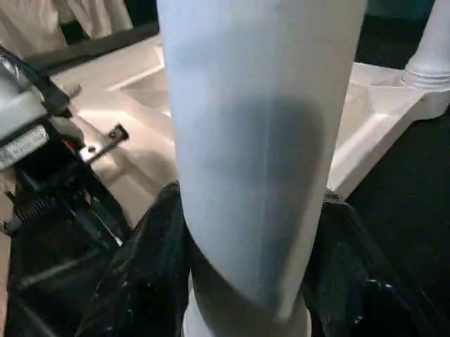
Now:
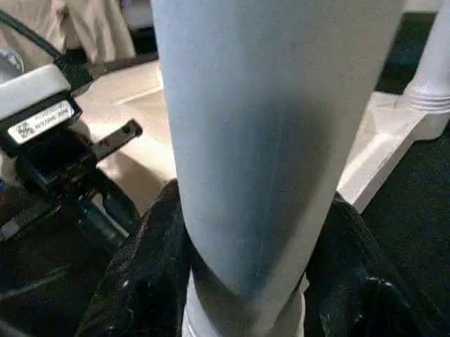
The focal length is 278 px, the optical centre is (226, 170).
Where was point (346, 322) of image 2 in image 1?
on the gripper
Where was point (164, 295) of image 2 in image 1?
on the gripper
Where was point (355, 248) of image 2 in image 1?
on the gripper
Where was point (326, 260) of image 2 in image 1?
on the gripper
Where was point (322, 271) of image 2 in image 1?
on the gripper
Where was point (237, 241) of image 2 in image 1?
moved
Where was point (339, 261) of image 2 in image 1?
on the gripper
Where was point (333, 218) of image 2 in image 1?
on the gripper
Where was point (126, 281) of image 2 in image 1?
on the gripper
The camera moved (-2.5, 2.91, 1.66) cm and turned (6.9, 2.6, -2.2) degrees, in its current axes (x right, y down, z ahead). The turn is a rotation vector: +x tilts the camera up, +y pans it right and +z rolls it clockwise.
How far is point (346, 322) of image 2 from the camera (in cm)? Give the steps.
In image 1: it moves with the camera, so can't triangulate
Depth by eye ≈ 6.6 cm
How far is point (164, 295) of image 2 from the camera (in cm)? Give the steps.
In image 1: it moves with the camera, so can't triangulate
Depth by eye ≈ 6.2 cm
